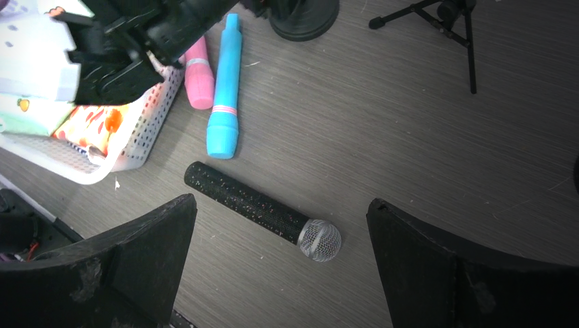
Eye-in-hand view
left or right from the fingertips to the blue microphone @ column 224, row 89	left
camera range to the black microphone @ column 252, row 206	38.4 centimetres
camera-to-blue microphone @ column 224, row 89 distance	42.6 centimetres
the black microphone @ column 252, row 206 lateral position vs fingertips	left by 3.9 centimetres
